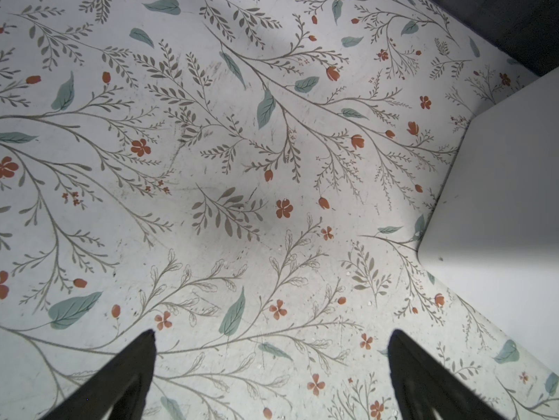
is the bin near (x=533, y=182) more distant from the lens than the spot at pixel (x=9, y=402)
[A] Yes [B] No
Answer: [A]
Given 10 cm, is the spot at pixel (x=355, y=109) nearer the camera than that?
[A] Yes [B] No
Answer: [B]
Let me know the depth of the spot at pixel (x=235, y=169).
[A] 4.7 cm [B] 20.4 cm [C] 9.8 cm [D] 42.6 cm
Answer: [B]
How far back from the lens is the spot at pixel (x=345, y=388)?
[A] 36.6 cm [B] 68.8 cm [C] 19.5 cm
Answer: [C]
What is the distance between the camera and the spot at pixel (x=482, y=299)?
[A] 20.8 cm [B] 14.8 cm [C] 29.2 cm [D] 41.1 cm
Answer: [A]
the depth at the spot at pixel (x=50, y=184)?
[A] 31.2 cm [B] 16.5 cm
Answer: [B]
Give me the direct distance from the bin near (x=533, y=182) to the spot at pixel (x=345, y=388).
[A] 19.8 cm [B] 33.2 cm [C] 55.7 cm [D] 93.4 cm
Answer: [A]
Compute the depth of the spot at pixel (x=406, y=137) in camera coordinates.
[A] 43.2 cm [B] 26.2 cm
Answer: [B]
